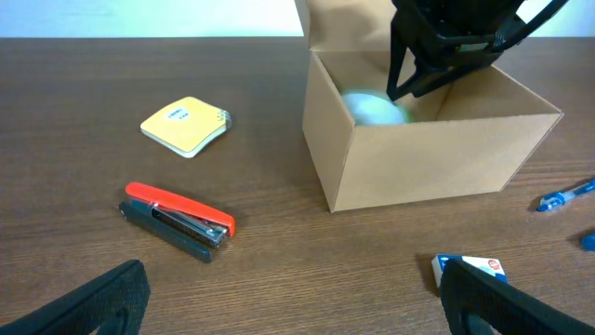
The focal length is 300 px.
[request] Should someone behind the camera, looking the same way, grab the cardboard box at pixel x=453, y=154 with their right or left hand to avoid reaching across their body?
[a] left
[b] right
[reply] b
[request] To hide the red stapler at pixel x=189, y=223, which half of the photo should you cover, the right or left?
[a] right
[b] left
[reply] b
